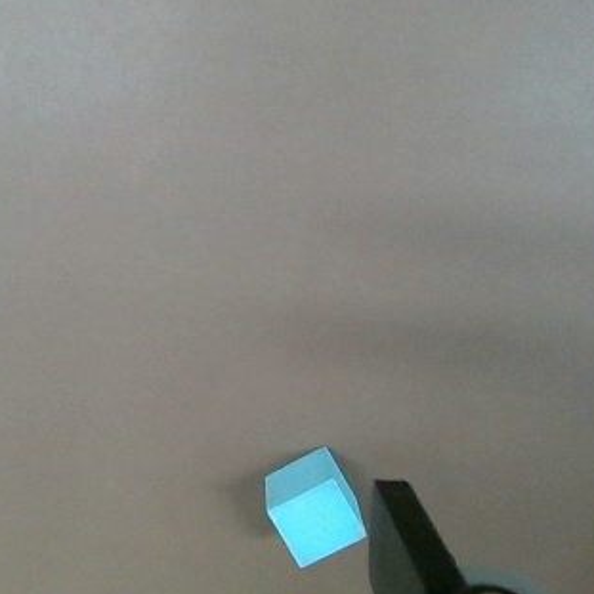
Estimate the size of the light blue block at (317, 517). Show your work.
True size ≈ 7.8 cm
Edges: (290, 463), (335, 552)
Size in the image = √((335 - 290)² + (552 - 463)²) = 100 px
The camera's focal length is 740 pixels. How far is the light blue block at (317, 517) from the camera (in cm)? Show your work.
Distance from the camera = focal length × true size / size in the image = 740 × 7.8 / 100 = 57.7 cm
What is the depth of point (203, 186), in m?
0.613
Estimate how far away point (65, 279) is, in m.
0.633
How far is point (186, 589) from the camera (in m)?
0.677
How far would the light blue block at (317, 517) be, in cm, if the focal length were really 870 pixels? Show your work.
Distance from the camera = focal length × true size / size in the image = 870 × 7.8 / 100 = 67.9 cm
